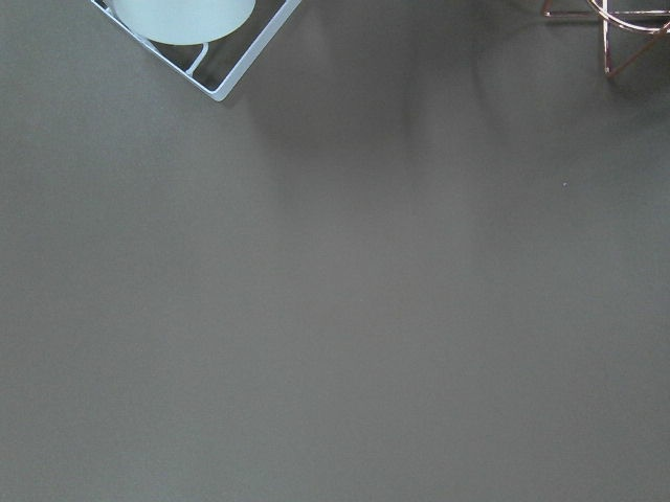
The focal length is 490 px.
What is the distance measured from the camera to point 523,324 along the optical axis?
314mm

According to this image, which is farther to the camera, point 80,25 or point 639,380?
point 80,25

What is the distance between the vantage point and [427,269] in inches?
12.70

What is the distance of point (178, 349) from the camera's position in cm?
33.3

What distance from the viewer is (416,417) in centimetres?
31.6

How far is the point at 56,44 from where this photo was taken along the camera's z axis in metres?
0.357

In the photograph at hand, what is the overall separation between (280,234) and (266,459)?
0.492 ft

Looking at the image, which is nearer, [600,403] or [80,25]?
[600,403]

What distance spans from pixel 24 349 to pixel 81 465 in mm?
90

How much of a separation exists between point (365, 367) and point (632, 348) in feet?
0.556

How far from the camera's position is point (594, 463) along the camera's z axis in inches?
11.97

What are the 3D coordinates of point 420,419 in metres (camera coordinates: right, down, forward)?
(0.055, 0.108, 0.315)

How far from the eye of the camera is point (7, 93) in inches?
14.08

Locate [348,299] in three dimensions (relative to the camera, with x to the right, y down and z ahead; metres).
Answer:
(0.008, 0.031, 0.325)

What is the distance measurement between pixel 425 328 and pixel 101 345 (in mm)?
222

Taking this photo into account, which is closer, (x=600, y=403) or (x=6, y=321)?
(x=600, y=403)

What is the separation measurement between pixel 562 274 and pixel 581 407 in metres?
0.085

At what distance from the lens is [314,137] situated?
1.104ft

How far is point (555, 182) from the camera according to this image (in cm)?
32.0

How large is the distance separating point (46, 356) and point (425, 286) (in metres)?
0.267

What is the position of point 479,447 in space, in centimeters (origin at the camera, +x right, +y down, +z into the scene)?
(9.2, 12.4, 31.1)
